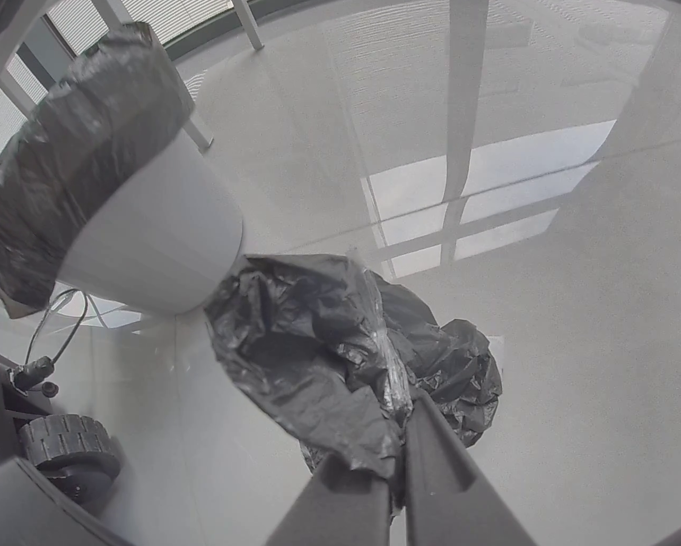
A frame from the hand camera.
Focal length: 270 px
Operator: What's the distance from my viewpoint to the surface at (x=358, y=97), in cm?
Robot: 37.9 centimetres
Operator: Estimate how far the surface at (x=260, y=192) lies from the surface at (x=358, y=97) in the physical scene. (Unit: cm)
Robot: 21.2 centimetres
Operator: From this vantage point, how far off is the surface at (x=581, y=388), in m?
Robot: 0.171 metres
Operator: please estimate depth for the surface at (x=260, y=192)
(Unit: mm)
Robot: 357 millimetres
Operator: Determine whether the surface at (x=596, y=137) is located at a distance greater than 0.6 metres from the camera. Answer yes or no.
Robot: No
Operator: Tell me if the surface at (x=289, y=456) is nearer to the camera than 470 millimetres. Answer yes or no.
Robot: Yes
